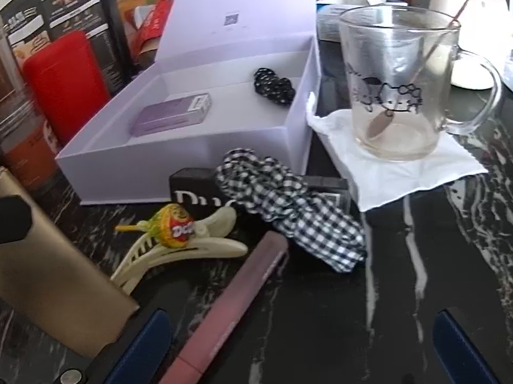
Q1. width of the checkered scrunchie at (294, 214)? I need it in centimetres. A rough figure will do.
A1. ~3 cm

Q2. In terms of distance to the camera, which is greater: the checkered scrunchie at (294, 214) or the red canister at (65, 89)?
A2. the red canister

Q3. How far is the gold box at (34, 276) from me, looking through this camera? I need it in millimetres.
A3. ~105 mm

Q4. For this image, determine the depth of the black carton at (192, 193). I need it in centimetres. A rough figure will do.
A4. ~20 cm

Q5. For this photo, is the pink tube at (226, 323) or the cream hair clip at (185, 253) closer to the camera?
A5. the pink tube

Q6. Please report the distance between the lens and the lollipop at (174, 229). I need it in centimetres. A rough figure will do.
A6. ~17 cm

